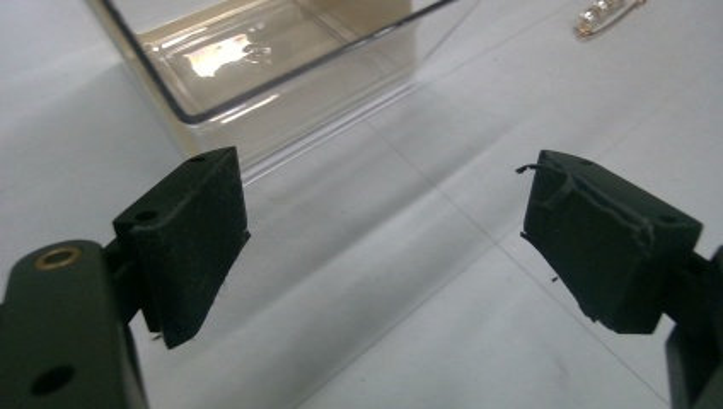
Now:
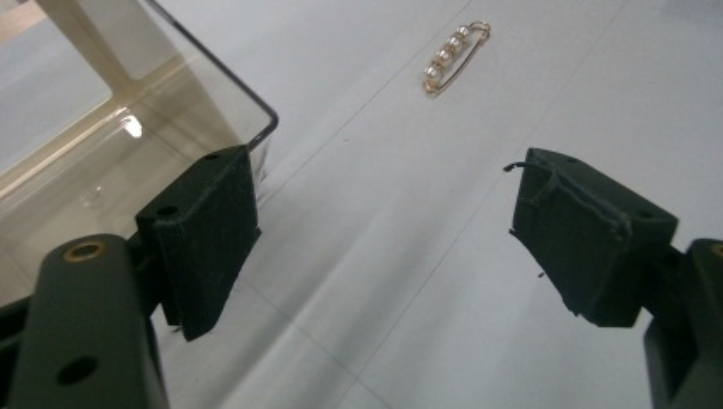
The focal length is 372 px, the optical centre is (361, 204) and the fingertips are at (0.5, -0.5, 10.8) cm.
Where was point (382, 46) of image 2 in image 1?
out of view
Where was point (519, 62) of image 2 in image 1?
[675, 27]
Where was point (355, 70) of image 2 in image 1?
[508, 5]
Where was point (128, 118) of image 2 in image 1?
out of view
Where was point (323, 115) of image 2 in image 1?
[474, 34]
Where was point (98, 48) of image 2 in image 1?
out of view
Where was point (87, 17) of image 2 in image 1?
out of view
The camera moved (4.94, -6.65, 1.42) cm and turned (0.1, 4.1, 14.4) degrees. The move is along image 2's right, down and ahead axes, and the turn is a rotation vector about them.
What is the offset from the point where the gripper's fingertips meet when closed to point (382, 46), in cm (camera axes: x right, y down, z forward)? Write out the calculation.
In image 1: out of view, so can't triangulate
Depth ≈ 25.3 cm
Right of the camera = (x - centre x) * depth / focal length = (382 - 361) * 25.3 / 372 = 1.4 cm
Down from the camera = (y - centre y) * depth / focal length = (46 - 204) * 25.3 / 372 = -10.7 cm
Offset = (right, down, depth) - fingertips = (1.4, -10.7, 25.3) - (0.5, -0.5, 10.8) = (0.9, -10.2, 14.5) cm
Between the fingers? no
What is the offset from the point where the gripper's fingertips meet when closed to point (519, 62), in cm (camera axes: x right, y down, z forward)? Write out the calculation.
In image 1: (675, 27)
Lens distortion: small
Corrected for the turn = (675, 27) rotated by (-0.1, -4.1, -14.4) degrees = (582, -29)
Parallax in y = -29 - 62 = -91 px
Pixels from centre = -29 - 204 = -233 px
Depth = (focal length * move down - pixels from centre * move ahead) / parallax = (372 * (-6.65) - (-233) * 1.42) / (-91) = (-2473.8 - (-330.86)) / (-91) = -2142.94 / (-91) = 23.5 cm
Right of the camera ≈ 10.1 cm
Down from the camera ≈ -9.1 cm
Offset = (right, down, depth) - fingertips = (10.1, -9.1, 23.5) - (0.5, -0.5, 10.8) = (9.6, -8.6, 12.7) cm
Between the fingers? no
